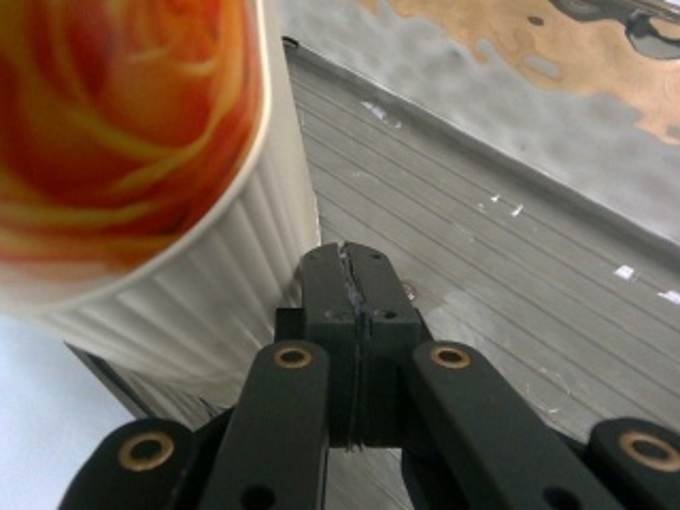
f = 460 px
Is the surface at 262,383 further away from the camera than the surface at 7,381? Write 1 for yes and 0 for no.
Answer: 0
From where this photo was taken, how far away is the surface at 432,324?
Answer: ~167 millimeters
distance the surface at 262,383 and the surface at 7,381
Answer: ~154 millimeters
Quick check: how far is the surface at 630,158 from the surface at 604,207?
Answer: ~25 millimeters
Estimate how far from the lens the surface at 634,247 is.
Answer: ~176 millimeters
What distance separates the surface at 630,158 from the camera?
Answer: ~161 millimeters
How far into the scene is the surface at 604,207, counting from the camera?
Answer: ~182 millimeters
Depth of the surface at 58,406 from the viewer?
Answer: ~159 millimeters
